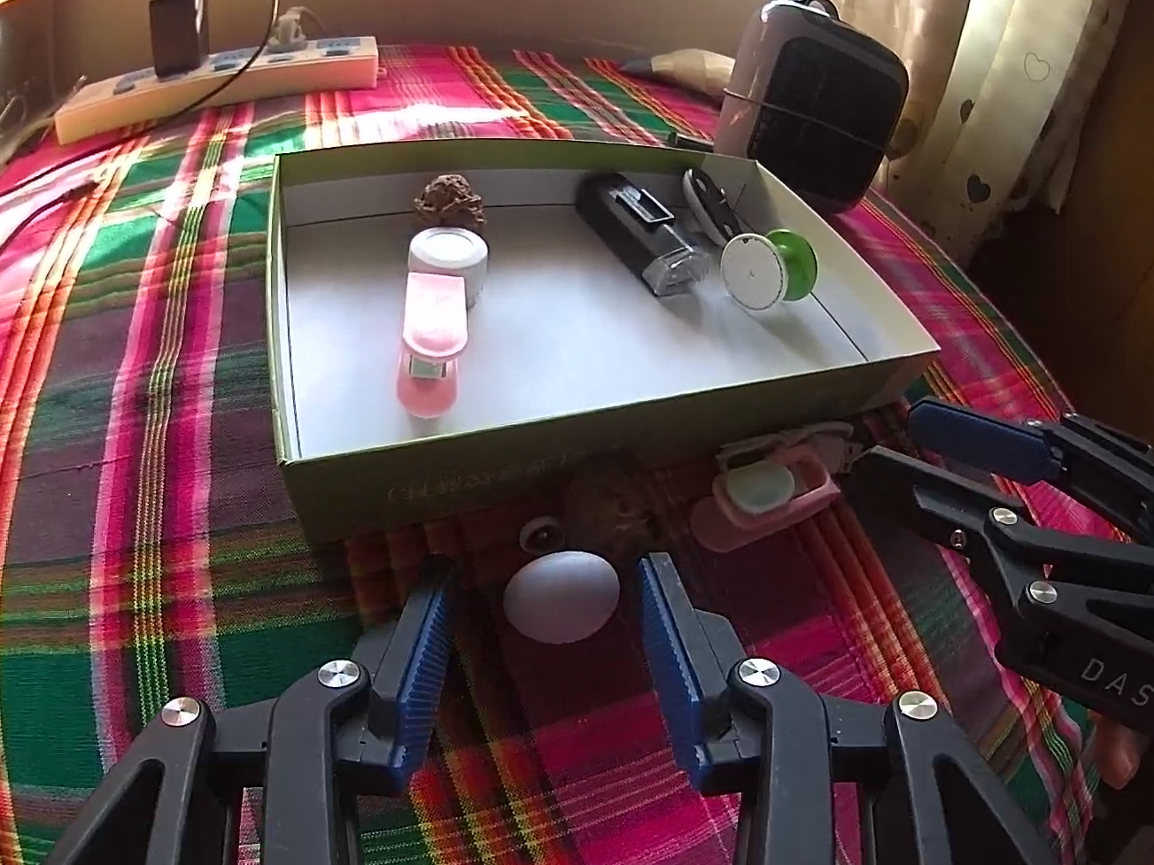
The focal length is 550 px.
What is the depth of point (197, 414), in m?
0.140
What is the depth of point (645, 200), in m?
0.219
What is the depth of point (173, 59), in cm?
25.3
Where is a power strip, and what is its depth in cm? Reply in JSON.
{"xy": [340, 62], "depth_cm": 29.4}
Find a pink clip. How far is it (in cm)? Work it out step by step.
Pixel: (434, 321)
Opposite edges: (403, 343), (463, 349)
Apparent size = √((463 - 403)² + (349 - 343)²) = 60 px
True size ≈ 1.6 cm
Distance from the camera = focal length × true size / apparent size = 550 × 1.6 / 60 = 14.7 cm
